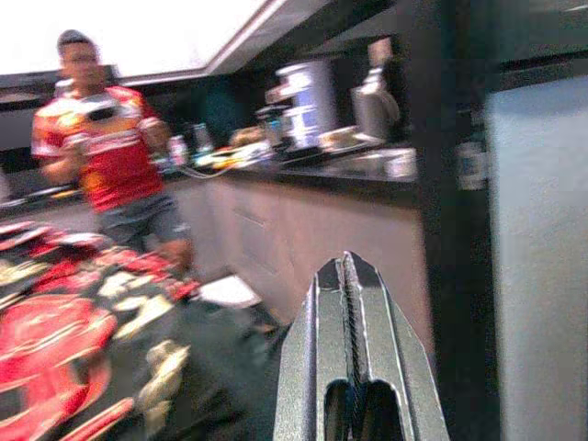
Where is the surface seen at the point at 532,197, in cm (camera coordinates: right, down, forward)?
(35.2, -3.5, 55.9)

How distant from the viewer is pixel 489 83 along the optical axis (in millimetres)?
512

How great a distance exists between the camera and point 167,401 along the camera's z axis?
6.77 inches

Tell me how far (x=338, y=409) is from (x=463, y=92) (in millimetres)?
548

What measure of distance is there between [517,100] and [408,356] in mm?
579

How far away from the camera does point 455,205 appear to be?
0.57 metres

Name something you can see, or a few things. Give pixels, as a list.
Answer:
- kitchen counter (349, 168)

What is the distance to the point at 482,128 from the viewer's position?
519 mm

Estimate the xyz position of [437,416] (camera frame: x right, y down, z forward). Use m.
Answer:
(0.024, 0.034, 0.064)

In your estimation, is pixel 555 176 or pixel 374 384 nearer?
pixel 374 384

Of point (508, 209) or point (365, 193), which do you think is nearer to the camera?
point (508, 209)

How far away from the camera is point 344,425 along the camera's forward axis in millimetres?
65

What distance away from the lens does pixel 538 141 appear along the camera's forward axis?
1.835 feet

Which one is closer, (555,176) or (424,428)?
(424,428)

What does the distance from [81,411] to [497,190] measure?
0.54 meters

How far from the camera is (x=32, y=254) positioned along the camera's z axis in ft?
0.82

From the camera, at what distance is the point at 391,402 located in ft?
0.22

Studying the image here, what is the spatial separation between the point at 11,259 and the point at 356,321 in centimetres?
26.2
